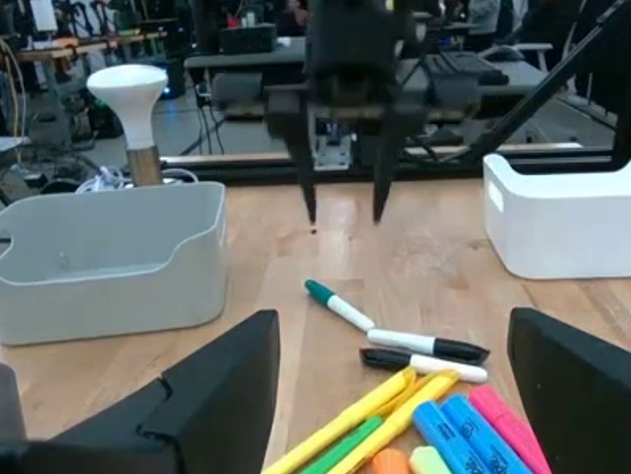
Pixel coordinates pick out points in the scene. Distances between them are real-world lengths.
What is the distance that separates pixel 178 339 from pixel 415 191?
390 millimetres

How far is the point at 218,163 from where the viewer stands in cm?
81.7

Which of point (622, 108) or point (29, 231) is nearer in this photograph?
point (29, 231)

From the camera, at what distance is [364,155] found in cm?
74.0

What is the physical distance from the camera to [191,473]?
6.2 centimetres

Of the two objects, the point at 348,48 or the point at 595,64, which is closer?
the point at 348,48

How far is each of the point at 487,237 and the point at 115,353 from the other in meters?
0.372

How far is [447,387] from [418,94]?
19.3 cm

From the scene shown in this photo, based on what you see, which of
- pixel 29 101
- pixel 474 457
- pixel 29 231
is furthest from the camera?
pixel 29 101

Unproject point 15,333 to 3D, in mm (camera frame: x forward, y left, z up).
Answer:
(409, 232, -75)

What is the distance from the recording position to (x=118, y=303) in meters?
0.399

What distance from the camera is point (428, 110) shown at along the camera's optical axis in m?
0.349

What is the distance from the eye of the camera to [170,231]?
518mm

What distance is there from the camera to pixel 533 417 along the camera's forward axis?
0.092 metres

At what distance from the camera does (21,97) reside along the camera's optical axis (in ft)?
10.986

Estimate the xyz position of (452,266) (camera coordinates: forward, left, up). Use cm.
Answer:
(48.6, -13.1, -2.8)

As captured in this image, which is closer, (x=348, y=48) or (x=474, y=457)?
(x=474, y=457)

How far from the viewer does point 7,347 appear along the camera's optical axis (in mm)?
414

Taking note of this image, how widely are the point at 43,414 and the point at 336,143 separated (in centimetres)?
57.5

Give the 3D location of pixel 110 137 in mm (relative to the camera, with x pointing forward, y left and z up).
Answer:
(3892, 1514, 738)

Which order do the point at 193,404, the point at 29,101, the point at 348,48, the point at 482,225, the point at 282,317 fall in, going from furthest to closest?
the point at 29,101
the point at 482,225
the point at 282,317
the point at 348,48
the point at 193,404

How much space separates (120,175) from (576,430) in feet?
2.323

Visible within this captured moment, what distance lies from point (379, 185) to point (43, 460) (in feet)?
1.082
